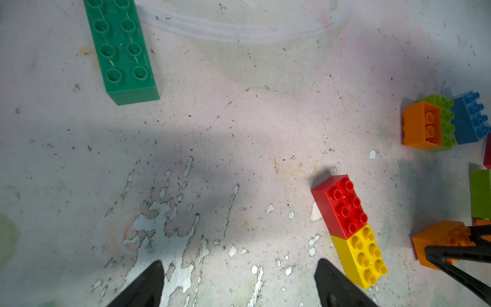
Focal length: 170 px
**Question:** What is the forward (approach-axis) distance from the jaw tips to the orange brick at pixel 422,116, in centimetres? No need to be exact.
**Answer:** Approximately 14cm.

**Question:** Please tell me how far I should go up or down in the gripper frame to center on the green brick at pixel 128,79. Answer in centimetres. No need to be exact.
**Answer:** For the arm to point straight at the green brick at pixel 128,79, its up/down shift in the gripper frame is 8cm up.

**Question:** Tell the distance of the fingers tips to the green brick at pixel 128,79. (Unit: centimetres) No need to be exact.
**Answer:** It's 13cm.

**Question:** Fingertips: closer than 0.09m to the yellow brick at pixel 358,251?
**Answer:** no

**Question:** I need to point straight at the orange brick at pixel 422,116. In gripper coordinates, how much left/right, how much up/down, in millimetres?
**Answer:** Aligning the claw with the orange brick at pixel 422,116 in the tool frame takes 214mm to the right and 43mm up.

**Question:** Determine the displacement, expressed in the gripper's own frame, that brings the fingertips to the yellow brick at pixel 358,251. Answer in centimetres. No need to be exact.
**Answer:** Shift 11cm to the right, 5cm down and 5cm forward.

